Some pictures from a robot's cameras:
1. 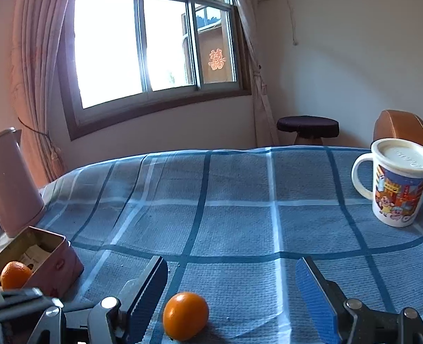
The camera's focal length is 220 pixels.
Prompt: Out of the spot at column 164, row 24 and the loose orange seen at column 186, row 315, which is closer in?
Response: loose orange seen at column 186, row 315

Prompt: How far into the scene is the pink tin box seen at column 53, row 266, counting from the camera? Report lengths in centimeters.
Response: 17.7

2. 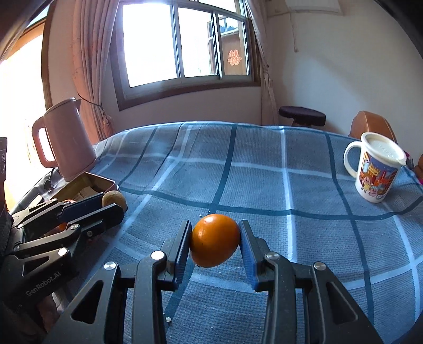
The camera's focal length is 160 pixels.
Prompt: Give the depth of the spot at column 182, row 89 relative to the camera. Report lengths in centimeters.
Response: 122.8

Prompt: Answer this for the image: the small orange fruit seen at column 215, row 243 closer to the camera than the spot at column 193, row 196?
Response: yes

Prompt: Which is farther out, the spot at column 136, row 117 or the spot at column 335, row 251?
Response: spot at column 136, row 117

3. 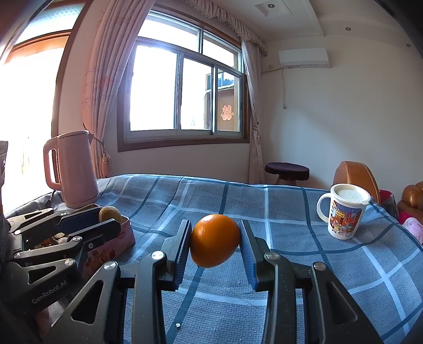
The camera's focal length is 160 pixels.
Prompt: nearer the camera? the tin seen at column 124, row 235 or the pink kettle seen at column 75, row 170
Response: tin

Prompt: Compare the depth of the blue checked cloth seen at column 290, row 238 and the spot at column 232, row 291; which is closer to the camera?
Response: spot at column 232, row 291

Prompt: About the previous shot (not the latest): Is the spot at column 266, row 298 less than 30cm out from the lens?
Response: yes

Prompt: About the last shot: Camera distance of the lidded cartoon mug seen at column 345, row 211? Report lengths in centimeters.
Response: 22.9

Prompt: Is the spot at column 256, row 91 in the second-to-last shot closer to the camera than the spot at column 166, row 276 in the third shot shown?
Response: no

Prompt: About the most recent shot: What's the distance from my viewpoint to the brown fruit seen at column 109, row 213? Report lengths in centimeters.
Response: 13.2

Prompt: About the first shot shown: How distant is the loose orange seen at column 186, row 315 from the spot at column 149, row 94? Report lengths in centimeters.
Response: 152.5

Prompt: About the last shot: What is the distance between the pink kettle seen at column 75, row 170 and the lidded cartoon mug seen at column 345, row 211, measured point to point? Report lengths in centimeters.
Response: 68.1

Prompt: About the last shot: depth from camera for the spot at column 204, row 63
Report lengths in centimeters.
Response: 154.2

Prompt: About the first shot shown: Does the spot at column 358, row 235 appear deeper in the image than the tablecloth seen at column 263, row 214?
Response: no

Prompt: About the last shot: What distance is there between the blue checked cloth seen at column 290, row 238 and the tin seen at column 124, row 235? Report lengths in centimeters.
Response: 30.5

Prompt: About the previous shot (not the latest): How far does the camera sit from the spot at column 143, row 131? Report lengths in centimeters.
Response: 40.0

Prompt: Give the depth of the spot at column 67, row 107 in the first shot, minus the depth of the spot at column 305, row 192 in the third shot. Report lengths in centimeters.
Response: 59.6

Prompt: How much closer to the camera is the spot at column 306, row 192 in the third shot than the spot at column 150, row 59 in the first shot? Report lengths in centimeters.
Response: 104.0

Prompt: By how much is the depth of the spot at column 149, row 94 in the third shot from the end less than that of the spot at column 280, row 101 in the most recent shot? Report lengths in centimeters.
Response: 70.6

